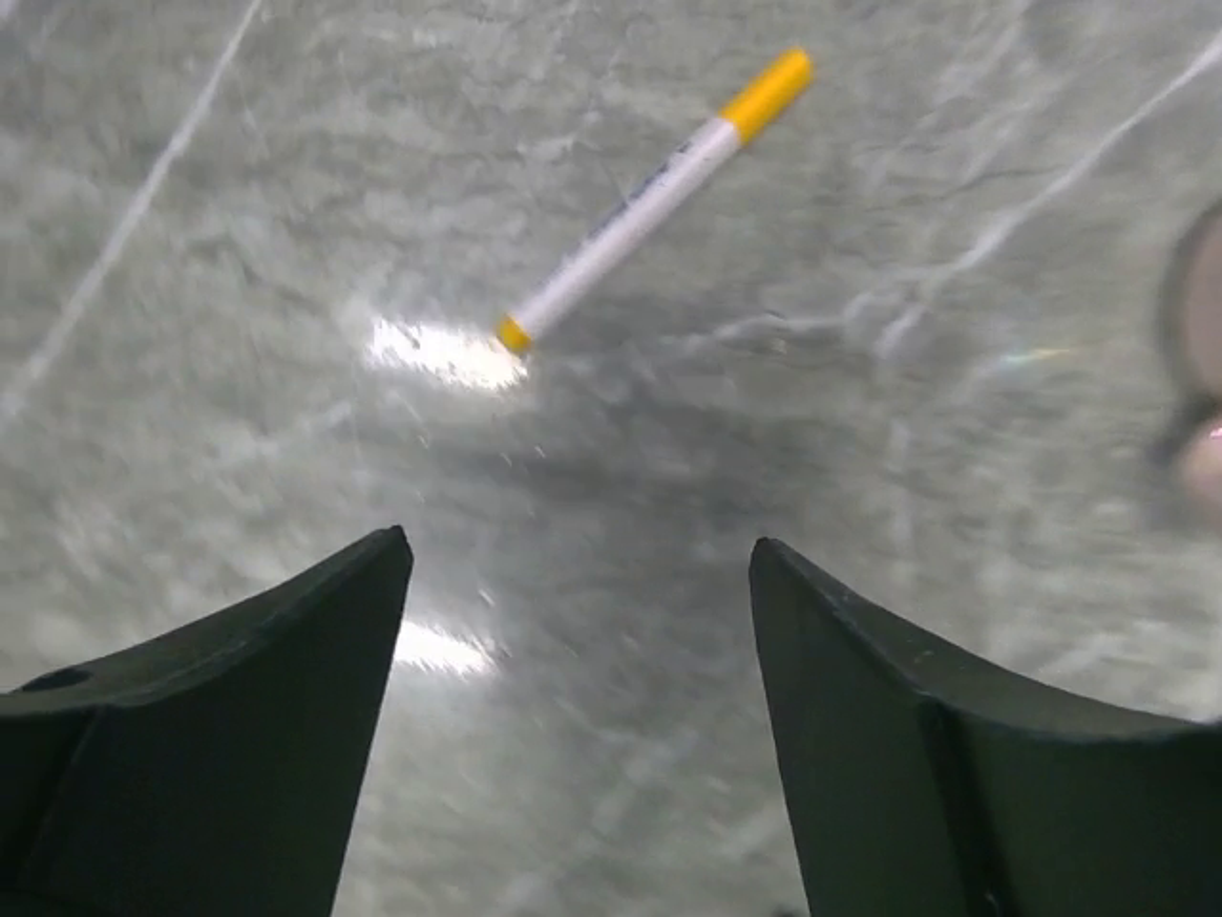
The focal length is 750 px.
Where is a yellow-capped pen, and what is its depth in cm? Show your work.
Location: (770, 94)
Edge pixels: (503, 343), (806, 58)
Size in pixels = √((806 - 503)² + (343 - 58)²) = 416 px
Actual size ≈ 12.3 cm
Depth = focal length · actual size / size in pixels = 750 · 12.3 / 416 = 22.2 cm
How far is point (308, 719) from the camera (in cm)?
10.3
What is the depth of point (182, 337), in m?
0.226
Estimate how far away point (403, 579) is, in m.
0.150
